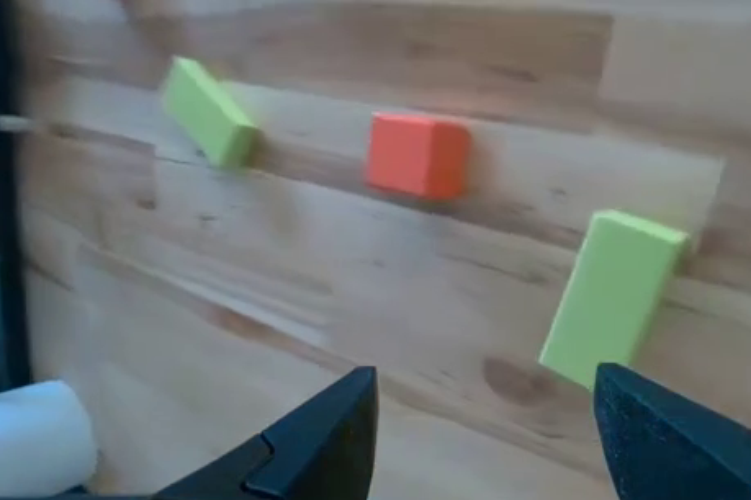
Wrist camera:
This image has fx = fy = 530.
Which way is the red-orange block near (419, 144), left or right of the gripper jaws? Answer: Left
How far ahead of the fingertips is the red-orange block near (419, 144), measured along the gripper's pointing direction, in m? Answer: 0.121 m
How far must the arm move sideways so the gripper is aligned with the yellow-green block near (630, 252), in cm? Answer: Right: 5.3 cm
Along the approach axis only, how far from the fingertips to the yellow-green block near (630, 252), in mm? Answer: 77 mm
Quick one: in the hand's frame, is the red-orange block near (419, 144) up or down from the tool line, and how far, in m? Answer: Up: 0.038 m
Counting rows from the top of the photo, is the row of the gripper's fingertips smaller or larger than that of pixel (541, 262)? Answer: Larger
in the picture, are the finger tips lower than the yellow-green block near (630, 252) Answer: Yes
